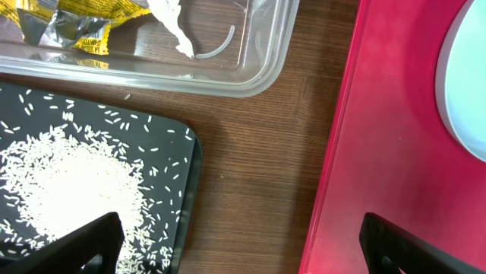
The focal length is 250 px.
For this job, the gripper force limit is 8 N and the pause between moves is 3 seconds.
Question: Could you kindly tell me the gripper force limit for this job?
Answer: 8 N

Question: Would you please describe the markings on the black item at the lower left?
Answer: White speckles around a solid white centre.

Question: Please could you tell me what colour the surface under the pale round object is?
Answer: Red

Question: Does the direction the gripper faces take it within 0.04m of the black tray at <190, 189>? Answer yes or no.
Answer: no

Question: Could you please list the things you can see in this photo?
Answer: A clear plastic container with a yellow wrapper and a white item in it, a black and white speckled tray or mat, a red surface and a pale round object, all on a dark wooden surface.

